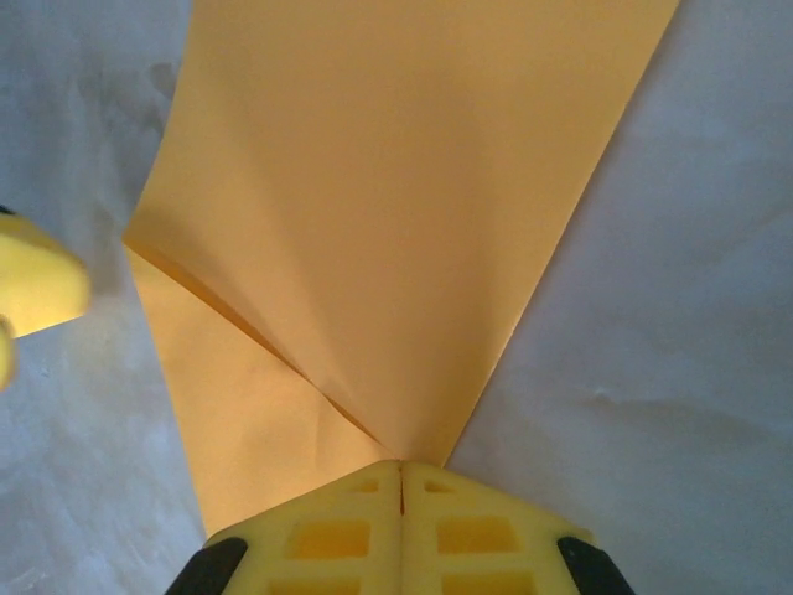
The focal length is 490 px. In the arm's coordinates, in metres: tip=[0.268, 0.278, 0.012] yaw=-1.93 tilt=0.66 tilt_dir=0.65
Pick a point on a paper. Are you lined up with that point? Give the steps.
Paper: pixel (373, 167)
Spot straight below the gripper: (406, 482)
Gap right in the image ~ -0.005 m
Gap up in the image ~ 0.060 m
Image right, in the arm's axes = (cos(yaw), sin(yaw)) = (cos(-1.93), sin(-1.93)) = (-0.352, -0.936)
Image up, in the arm's axes = (-sin(yaw), cos(yaw)) = (0.936, -0.352)
Move = gap right * image right + gap up * image up = -0.005 * (-0.352, -0.936) + 0.060 * (0.936, -0.352) = (0.058, -0.016) m
Goal = tip + move = (0.268, 0.278) + (0.058, -0.016) = (0.326, 0.262) m
Length of the move = sqrt(0.058**2 + (-0.016)**2) = 0.060 m
Lined up (within 0.02 m)? 0.060 >= 0.02, so no
